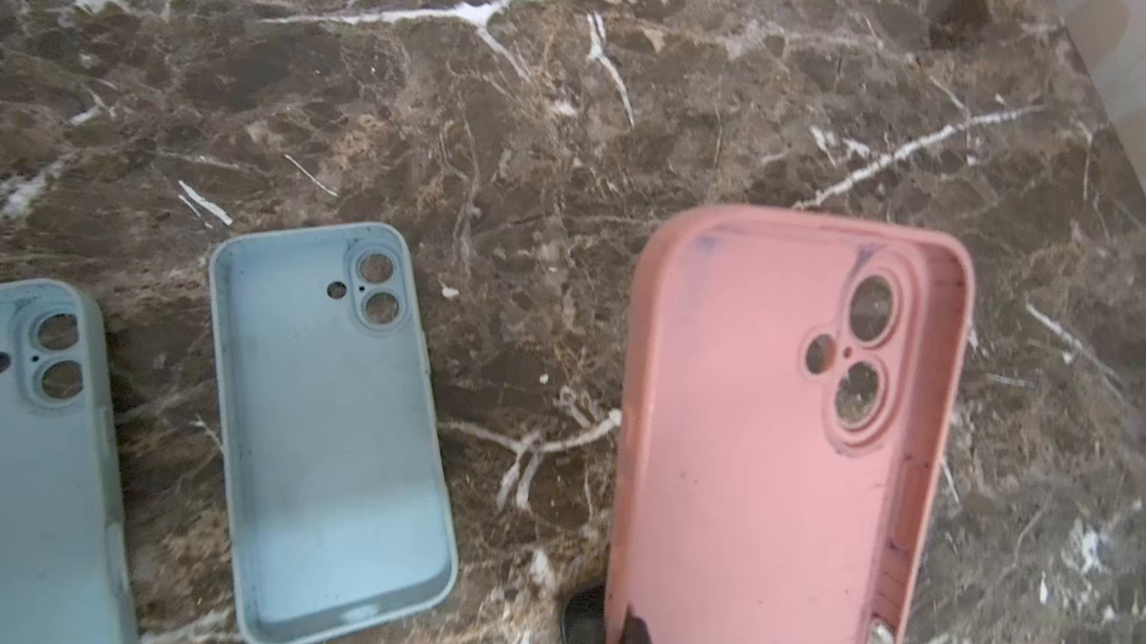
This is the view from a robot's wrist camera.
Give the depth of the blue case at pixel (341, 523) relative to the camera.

Approx. 18.8cm

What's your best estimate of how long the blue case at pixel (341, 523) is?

Approx. 15.4cm

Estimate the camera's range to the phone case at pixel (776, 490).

Approx. 10.5cm

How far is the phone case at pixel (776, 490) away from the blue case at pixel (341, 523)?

Approx. 16.6cm

